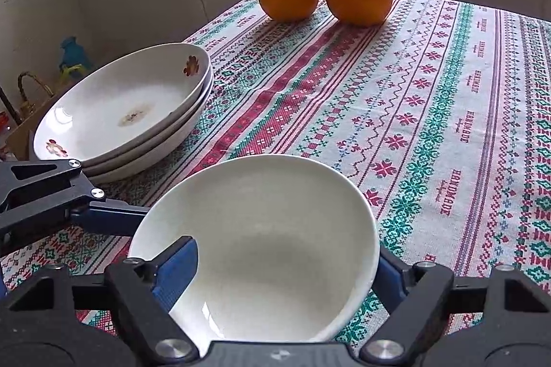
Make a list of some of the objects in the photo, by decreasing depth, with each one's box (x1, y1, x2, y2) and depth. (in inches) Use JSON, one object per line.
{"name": "blue plastic bottle", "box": [59, 37, 93, 79], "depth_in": 59.4}
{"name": "white plate", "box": [84, 84, 212, 183], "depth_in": 10.1}

